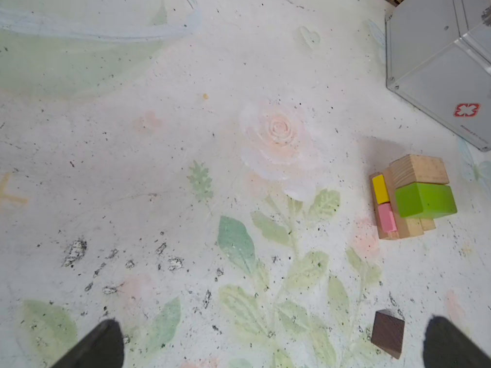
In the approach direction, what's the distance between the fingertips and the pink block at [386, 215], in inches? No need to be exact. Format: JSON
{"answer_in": 9}
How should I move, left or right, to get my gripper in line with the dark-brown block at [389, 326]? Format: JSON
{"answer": "right"}
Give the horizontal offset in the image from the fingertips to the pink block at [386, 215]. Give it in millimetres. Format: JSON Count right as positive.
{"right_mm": 128}
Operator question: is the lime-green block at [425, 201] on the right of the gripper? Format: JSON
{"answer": true}
